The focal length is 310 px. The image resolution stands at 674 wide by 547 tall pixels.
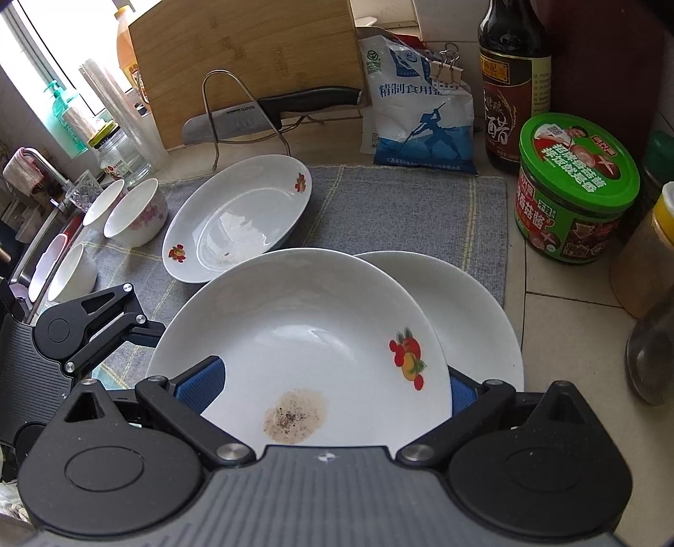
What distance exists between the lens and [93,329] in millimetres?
168

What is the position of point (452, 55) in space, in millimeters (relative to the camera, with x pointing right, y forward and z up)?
(129, 239, 235)

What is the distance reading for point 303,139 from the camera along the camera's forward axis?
0.414 m

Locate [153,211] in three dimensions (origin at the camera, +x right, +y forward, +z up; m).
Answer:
(-0.234, 0.373, 0.100)

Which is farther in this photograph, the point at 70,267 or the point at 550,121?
the point at 70,267

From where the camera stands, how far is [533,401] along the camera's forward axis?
7.6cm

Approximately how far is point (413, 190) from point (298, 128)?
0.241 meters

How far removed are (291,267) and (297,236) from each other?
149mm

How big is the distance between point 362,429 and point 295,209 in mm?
237

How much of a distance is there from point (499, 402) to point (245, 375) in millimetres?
128

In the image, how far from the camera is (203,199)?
14.46 inches

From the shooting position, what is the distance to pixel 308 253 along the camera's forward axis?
0.156m

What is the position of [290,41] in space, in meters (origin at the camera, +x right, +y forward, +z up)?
(-0.041, 0.286, 0.285)

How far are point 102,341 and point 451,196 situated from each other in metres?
0.306

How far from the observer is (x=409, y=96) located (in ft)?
0.885

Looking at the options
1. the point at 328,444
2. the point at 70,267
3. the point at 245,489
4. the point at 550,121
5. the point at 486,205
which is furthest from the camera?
the point at 70,267

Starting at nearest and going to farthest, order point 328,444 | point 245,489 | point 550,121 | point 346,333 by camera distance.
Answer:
point 245,489 → point 328,444 → point 346,333 → point 550,121

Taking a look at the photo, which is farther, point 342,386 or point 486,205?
point 486,205

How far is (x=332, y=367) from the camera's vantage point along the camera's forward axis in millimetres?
151

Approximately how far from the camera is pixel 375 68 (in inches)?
11.06

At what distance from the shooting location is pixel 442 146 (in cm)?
26.9

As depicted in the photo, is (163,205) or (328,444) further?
(163,205)

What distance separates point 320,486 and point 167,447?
0.032 m
